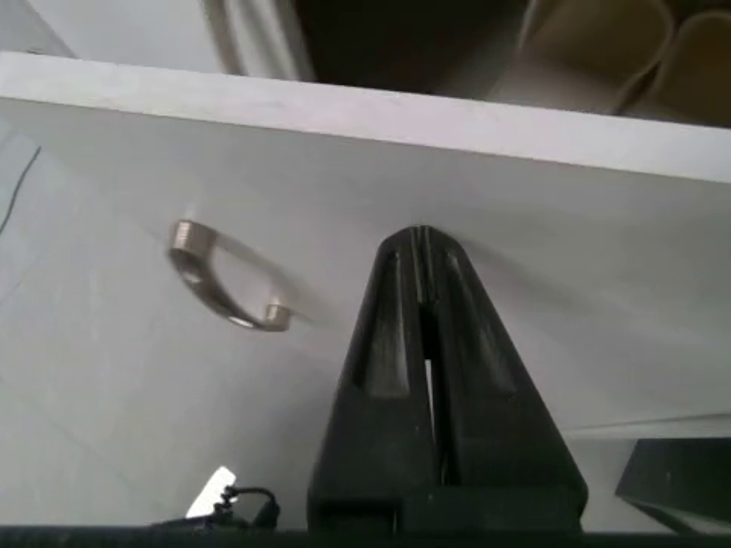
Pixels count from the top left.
Between the point at (x=107, y=440) and the point at (x=655, y=489), the object deeper in the scene is the point at (x=107, y=440).
Between the point at (x=617, y=515) and the point at (x=241, y=356), the object deeper in the scene is the point at (x=241, y=356).
The point at (x=175, y=385) lies at roughly 94.6 centimetres from the camera.
